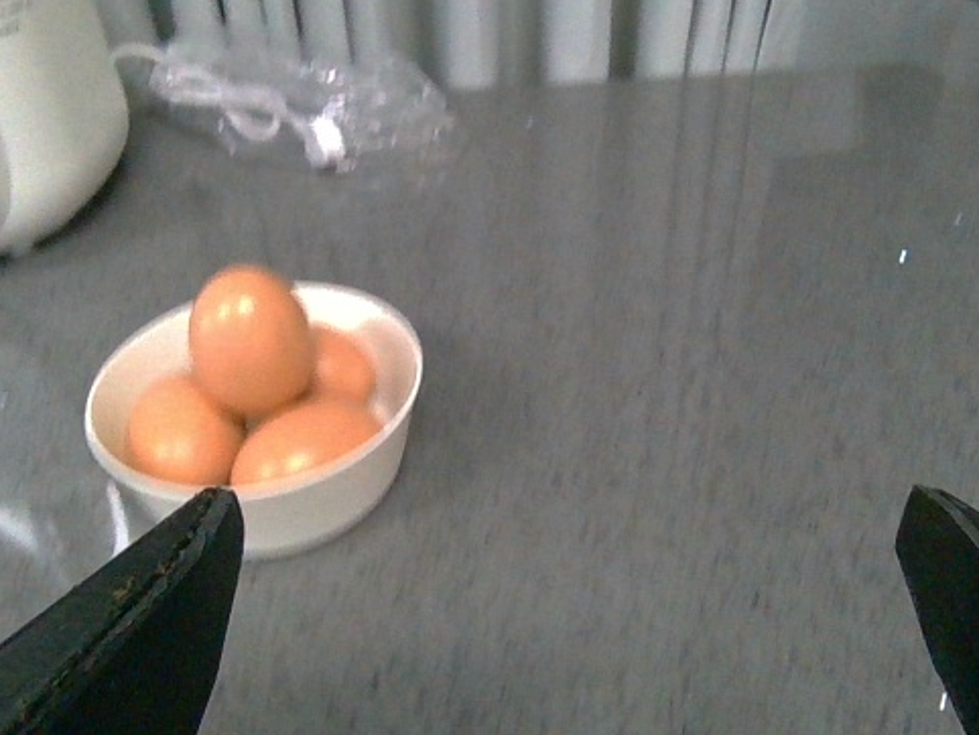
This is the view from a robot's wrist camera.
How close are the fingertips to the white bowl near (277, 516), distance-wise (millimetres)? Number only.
183
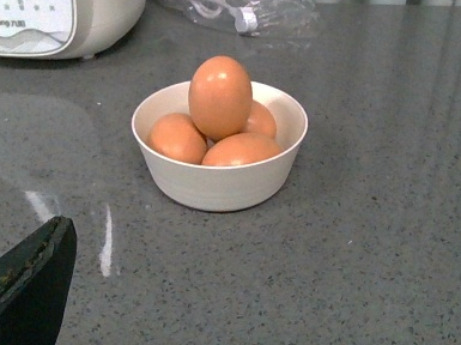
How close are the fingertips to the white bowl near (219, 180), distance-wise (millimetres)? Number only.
190
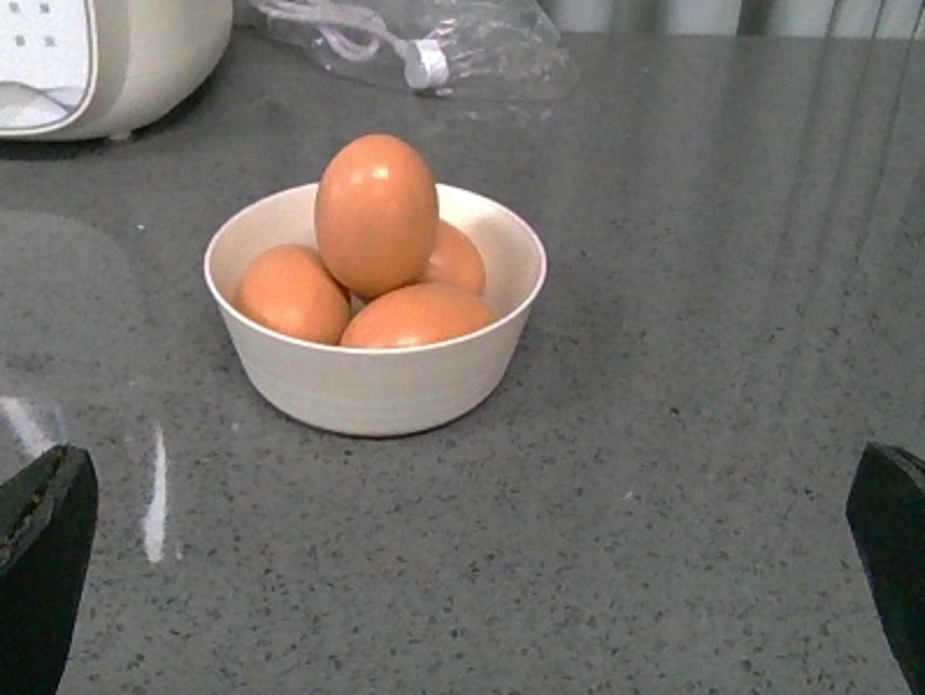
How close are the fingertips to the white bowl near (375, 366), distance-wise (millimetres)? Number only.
186
